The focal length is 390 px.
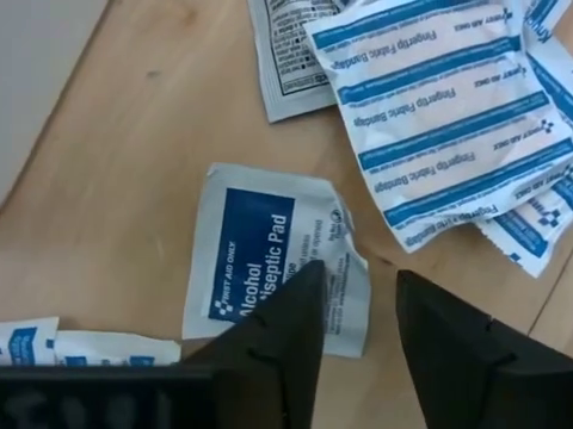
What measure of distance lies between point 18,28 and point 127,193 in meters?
0.053

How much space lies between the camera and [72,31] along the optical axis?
0.359 feet

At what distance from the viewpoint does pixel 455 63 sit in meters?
0.098

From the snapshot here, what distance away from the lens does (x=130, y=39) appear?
0.367ft

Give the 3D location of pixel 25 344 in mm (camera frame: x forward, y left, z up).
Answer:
(107, 68, -34)

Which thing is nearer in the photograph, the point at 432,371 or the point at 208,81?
the point at 432,371

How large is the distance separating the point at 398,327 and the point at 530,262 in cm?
3.9

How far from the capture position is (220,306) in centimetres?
10.7

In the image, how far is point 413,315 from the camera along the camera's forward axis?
89 millimetres

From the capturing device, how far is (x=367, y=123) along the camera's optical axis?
98 mm

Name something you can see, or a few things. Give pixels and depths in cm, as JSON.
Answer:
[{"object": "alcohol pad packet", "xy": [264, 253], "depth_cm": 10.6}]

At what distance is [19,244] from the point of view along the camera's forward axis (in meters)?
0.111

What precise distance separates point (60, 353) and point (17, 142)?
5.7 cm

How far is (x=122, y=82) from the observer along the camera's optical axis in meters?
0.112

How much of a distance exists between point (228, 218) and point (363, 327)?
0.048 meters

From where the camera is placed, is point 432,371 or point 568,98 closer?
point 432,371

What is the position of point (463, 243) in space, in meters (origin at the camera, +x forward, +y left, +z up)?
(0.106, -0.051, -0.008)
